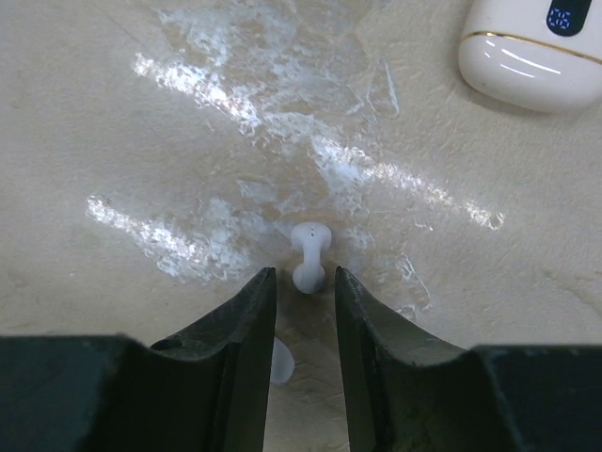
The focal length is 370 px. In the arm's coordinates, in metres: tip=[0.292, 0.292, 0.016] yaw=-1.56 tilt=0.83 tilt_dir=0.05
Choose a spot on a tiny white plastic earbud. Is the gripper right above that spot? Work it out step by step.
Tiny white plastic earbud: pixel (310, 237)
Where the gripper would land: (305, 274)
Gap right in the picture: about 0.002 m
Gap up in the picture: about 0.015 m
Picture right, in the arm's axes = (cos(yaw), sin(yaw)) = (cos(-1.56), sin(-1.56)) = (0.011, -1.000)
Picture up, in the arm's axes = (-sin(yaw), cos(yaw)) = (1.000, 0.011)
Move = gap right * picture right + gap up * picture up = 0.002 * (0.011, -1.000) + 0.015 * (1.000, 0.011) = (0.015, -0.002) m
Target = tip + move = (0.292, 0.292) + (0.015, -0.002) = (0.307, 0.290) m
Length of the move = sqrt(0.015^2 + (-0.002)^2) = 0.015 m
Lined up (within 0.02 m)? 0.015 < 0.02, so yes
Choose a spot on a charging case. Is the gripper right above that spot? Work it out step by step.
Charging case: pixel (530, 54)
Where the gripper would land: (305, 274)
Gap right in the picture: about 0.076 m
Gap up in the picture: about 0.077 m
Picture right, in the arm's axes = (cos(yaw), sin(yaw)) = (cos(-1.56), sin(-1.56)) = (0.011, -1.000)
Picture up, in the arm's axes = (-sin(yaw), cos(yaw)) = (1.000, 0.011)
Move = gap right * picture right + gap up * picture up = 0.076 * (0.011, -1.000) + 0.077 * (1.000, 0.011) = (0.078, -0.075) m
Target = tip + move = (0.292, 0.292) + (0.078, -0.075) = (0.370, 0.217) m
Length of the move = sqrt(0.078^2 + (-0.075)^2) = 0.108 m
Lined up (within 0.02 m)? 0.108 >= 0.02, so no
